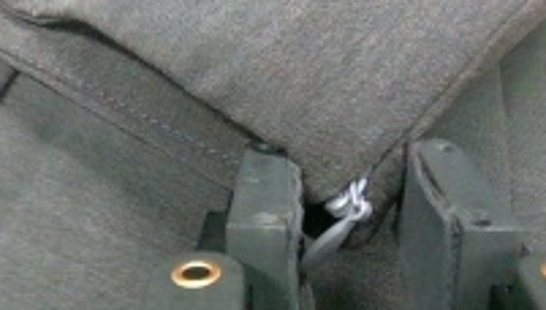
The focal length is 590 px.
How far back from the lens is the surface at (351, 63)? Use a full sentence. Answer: The distance from the camera to the surface at (351, 63) is 11.5 centimeters.
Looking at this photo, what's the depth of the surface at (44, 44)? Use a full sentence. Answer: The surface at (44, 44) has a depth from the camera of 14.2 centimeters.
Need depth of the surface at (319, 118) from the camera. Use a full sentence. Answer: The camera sees the surface at (319, 118) at a depth of 10.8 centimeters.
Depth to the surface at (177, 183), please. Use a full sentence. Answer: Looking through the camera, the surface at (177, 183) is about 12.8 centimeters away.
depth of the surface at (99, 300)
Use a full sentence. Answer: The surface at (99, 300) has a depth from the camera of 13.0 centimeters.
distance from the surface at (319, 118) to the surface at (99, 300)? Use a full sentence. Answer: The vector from the surface at (319, 118) to the surface at (99, 300) has a length of 6.4 centimeters.
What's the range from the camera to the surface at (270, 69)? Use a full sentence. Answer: The camera's distance to the surface at (270, 69) comes out to 11.7 centimeters.
